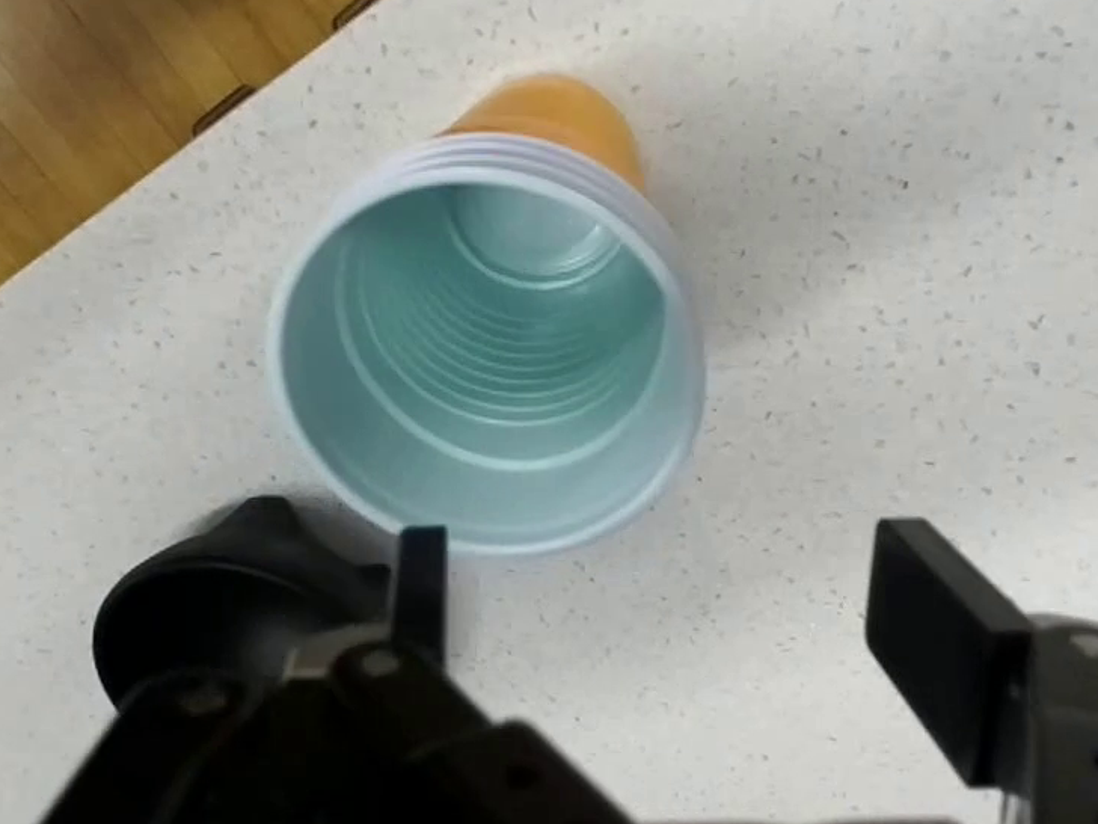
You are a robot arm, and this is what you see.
Q1. From this photo, how wide is the cup, in inches?
A1. 3.8 inches.

Q2. How far does the camera sit from the cup, in inches?
A2. 12.1 inches.

